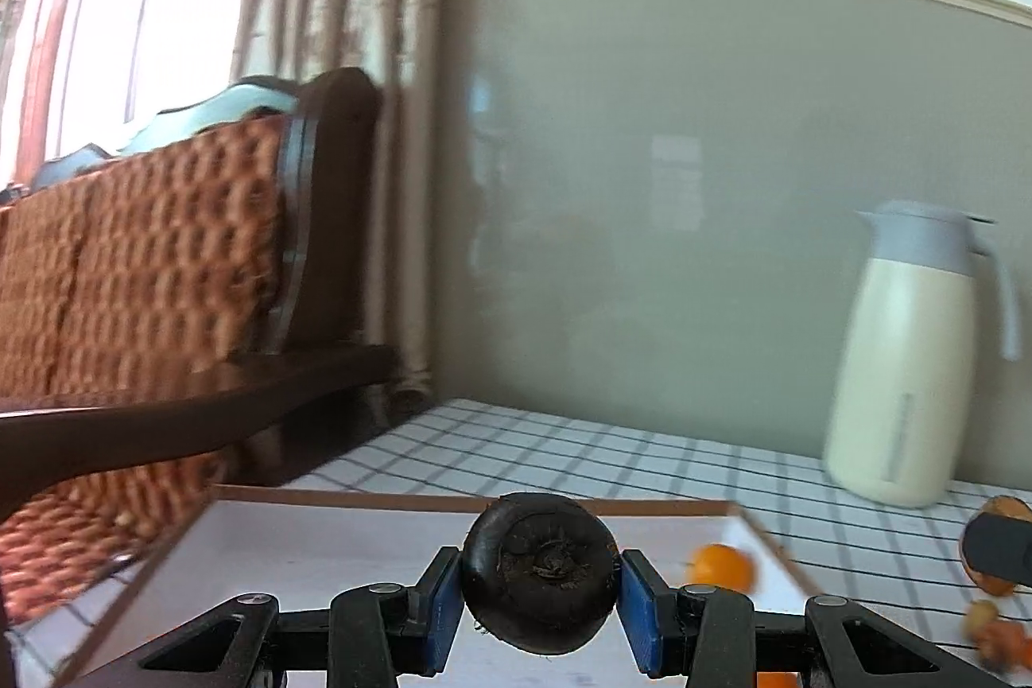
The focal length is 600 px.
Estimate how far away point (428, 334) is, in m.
0.73
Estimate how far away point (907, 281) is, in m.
0.43
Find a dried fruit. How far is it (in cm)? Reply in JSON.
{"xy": [981, 612], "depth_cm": 26.9}
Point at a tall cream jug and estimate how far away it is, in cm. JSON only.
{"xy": [902, 396], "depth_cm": 43.9}
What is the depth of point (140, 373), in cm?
61.1
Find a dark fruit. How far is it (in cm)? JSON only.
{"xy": [540, 561], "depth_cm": 13.2}
